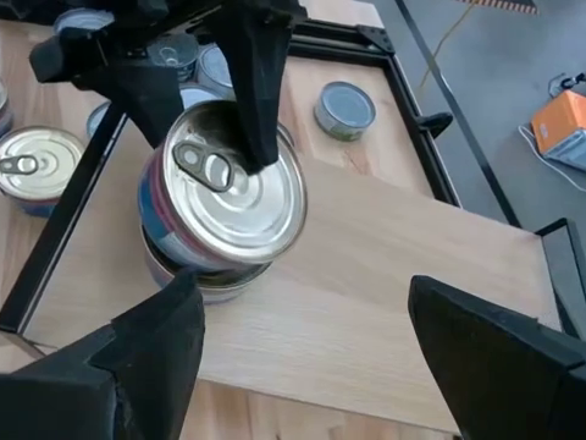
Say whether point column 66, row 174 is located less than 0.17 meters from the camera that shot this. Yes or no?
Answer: No
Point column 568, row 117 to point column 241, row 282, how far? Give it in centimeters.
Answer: 290.7 centimeters
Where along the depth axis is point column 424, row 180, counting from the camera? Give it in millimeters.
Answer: 600 millimeters
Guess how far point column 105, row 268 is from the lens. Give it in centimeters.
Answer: 23.9 centimeters
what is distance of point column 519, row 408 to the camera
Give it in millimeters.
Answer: 68 millimeters
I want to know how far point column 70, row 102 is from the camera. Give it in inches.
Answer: 17.9 inches
